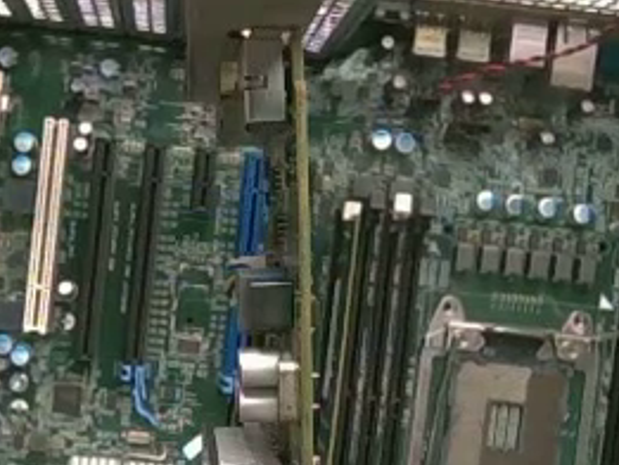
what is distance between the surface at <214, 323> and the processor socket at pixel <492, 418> about 123 millimeters
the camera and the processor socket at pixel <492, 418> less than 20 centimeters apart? no
